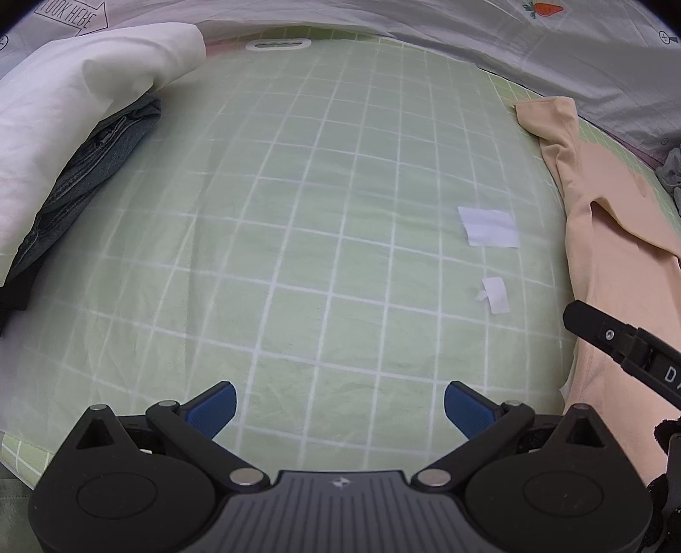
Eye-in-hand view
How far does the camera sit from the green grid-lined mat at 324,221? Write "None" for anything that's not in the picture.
approximately 22.9 cm
